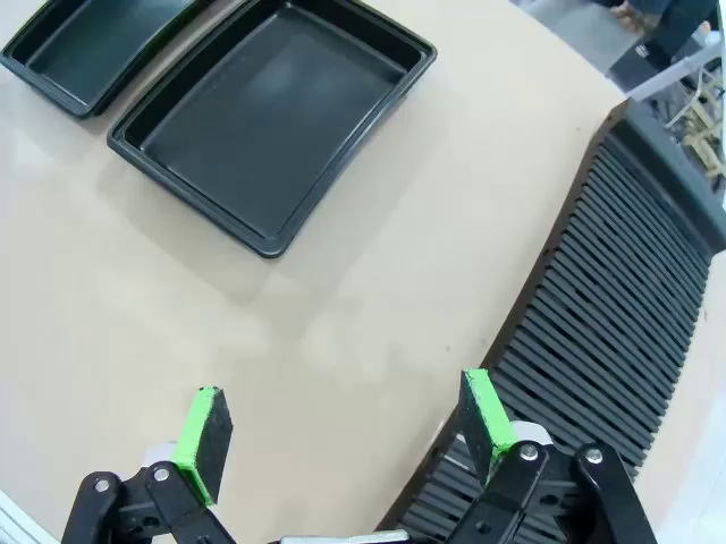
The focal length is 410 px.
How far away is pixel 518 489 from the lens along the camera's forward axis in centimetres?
7.9

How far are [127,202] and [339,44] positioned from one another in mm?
187

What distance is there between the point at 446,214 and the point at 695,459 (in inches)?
14.78

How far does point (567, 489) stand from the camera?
0.084 meters

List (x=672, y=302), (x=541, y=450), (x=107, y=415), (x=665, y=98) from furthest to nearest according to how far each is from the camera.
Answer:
(x=665, y=98) → (x=672, y=302) → (x=107, y=415) → (x=541, y=450)

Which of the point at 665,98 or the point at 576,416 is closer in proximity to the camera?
the point at 576,416

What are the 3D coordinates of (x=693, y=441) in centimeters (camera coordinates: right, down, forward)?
(33.7, 16.5, 29.9)

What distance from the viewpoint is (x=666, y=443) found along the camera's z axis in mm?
290

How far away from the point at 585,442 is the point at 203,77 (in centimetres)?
37.4

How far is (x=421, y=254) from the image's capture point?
0.262 meters

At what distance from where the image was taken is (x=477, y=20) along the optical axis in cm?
30.0

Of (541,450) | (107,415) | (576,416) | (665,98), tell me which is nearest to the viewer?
(541,450)

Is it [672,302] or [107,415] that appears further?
[672,302]

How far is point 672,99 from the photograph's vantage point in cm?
144.7

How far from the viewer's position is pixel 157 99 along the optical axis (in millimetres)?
218

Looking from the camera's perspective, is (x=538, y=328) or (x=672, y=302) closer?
(x=538, y=328)

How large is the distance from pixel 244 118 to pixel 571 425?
0.306 metres

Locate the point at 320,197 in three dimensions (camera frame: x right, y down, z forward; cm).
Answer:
(-2.5, -4.7, 22.5)

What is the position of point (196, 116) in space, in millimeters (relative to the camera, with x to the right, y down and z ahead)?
(-113, -110, 242)

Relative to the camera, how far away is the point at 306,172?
0.822 ft

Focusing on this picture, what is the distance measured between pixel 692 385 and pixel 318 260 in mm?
378

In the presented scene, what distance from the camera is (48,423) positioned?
0.651 ft

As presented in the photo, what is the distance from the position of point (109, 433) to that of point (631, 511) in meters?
0.264
